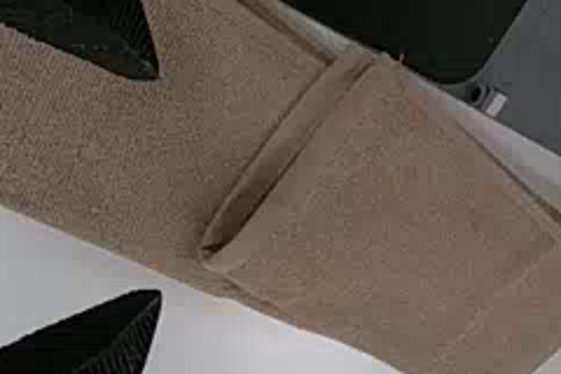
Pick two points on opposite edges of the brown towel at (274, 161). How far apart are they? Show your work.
True size ~ 16.1 cm
Edge pixels: (219, 294), (322, 49)
Size in the image = sqrt((322 - 219)**2 + (294 - 49)**2) = 266 px
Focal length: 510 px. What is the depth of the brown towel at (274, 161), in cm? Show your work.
Distance from the camera = focal length * true size / size in the image = 510 * 16.1 / 266 = 30.9 cm
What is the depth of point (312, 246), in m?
0.319
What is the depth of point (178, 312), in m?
0.335
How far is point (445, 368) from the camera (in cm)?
40.1
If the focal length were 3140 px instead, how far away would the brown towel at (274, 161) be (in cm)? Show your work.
Distance from the camera = focal length * true size / size in the image = 3140 * 16.1 / 266 = 190.1 cm
